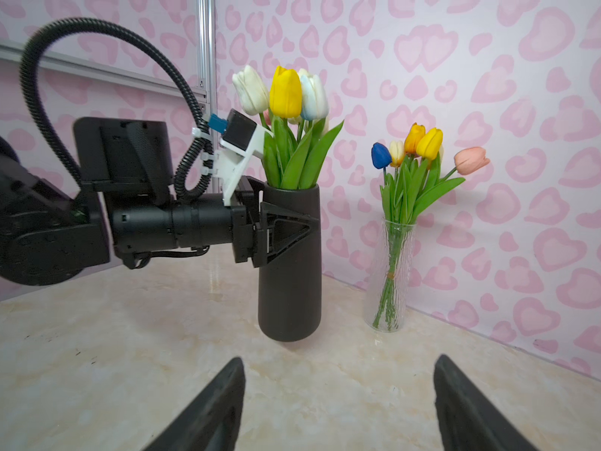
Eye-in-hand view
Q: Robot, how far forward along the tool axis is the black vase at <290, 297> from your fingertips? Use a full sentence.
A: The black vase at <290, 297> lies ahead of the gripper tips, along the gripper axis, by 20.4 centimetres.
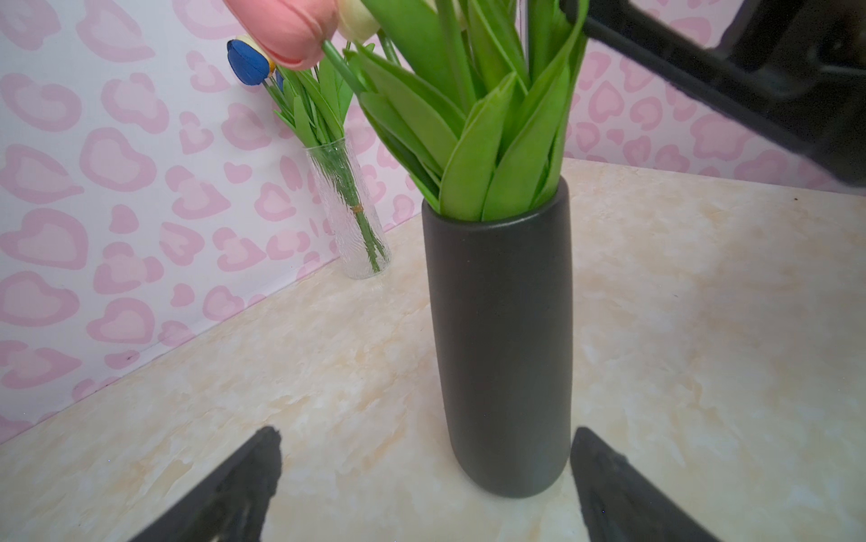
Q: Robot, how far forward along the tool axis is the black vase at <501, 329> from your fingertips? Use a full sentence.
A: The black vase at <501, 329> lies ahead of the gripper tips, along the gripper axis, by 5.5 centimetres.
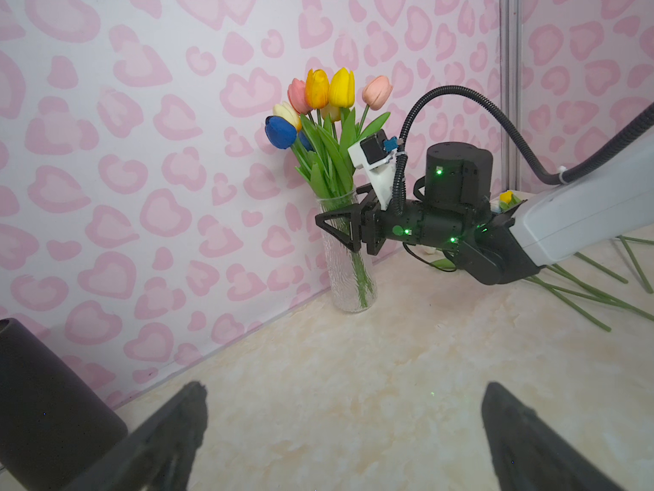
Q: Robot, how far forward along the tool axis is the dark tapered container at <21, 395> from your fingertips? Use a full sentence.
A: The dark tapered container at <21, 395> lies ahead of the gripper tips, along the gripper axis, by 14.7 centimetres.
